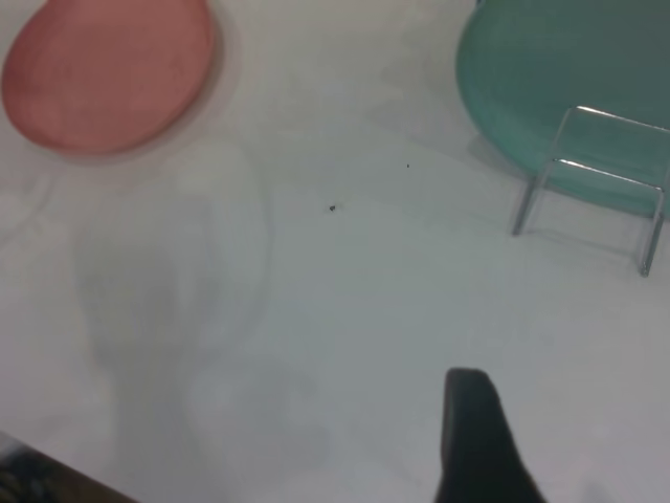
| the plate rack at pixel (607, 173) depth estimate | 43.1 centimeters |
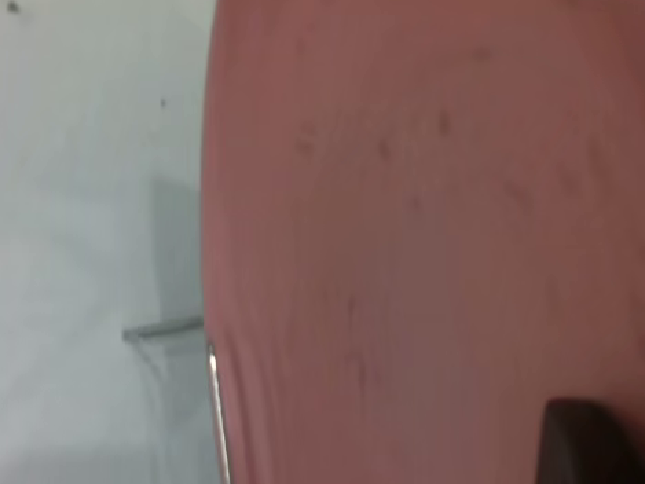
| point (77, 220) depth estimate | 32.6 centimeters |
